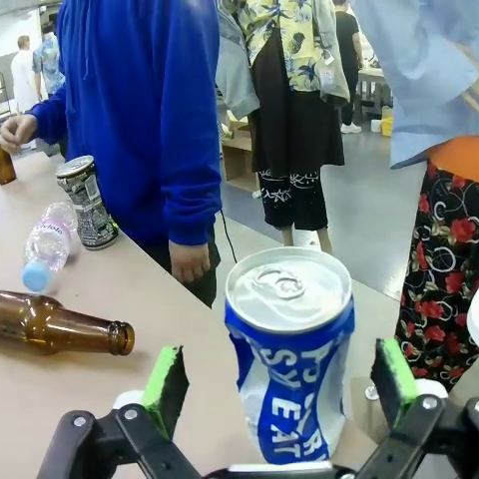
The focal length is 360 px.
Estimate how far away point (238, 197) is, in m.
2.543
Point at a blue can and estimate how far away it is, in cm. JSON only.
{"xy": [290, 359], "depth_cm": 14.0}
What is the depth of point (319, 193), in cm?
162.2
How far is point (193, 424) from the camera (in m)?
0.222
